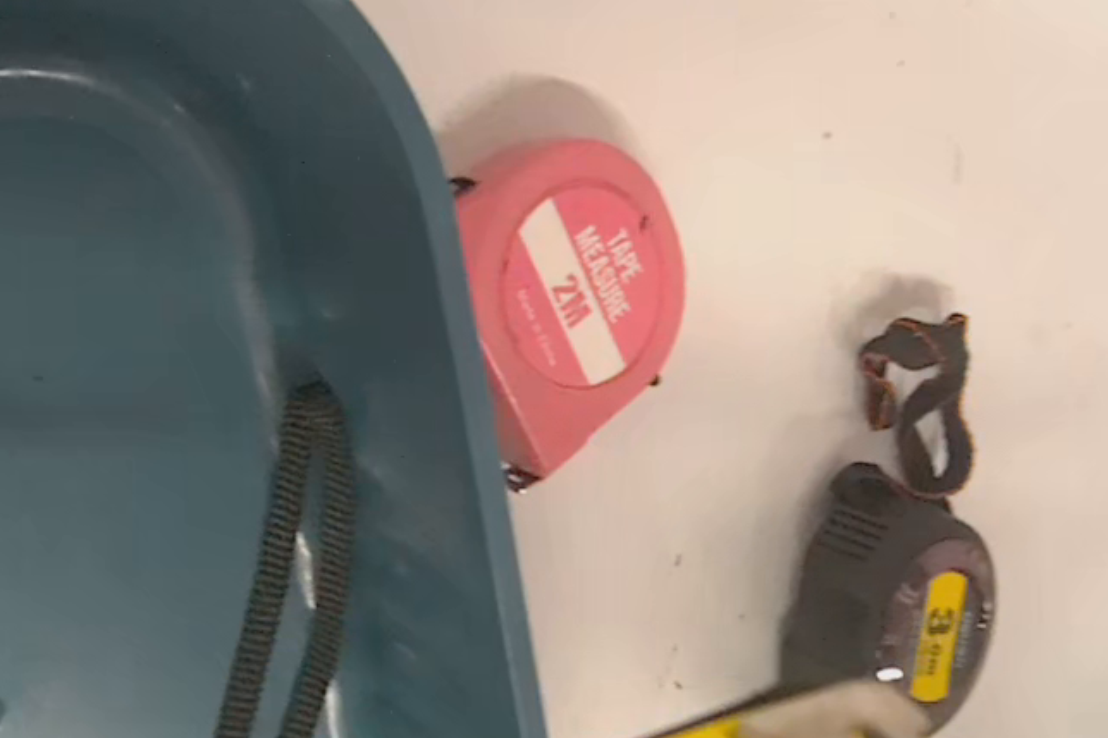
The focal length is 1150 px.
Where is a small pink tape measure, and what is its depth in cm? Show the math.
Pixel: (573, 253)
Endpoints: (549, 142), (605, 422)
Apparent size = sqrt((605 - 549)**2 + (422 - 142)**2) = 286 px
Real size ~ 6.2 cm
Distance = focal length * real size / apparent size = 1150 * 6.2 / 286 = 24.9 cm
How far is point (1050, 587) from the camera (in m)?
0.420
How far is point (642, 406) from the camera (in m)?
0.307
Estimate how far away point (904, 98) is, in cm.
34.5
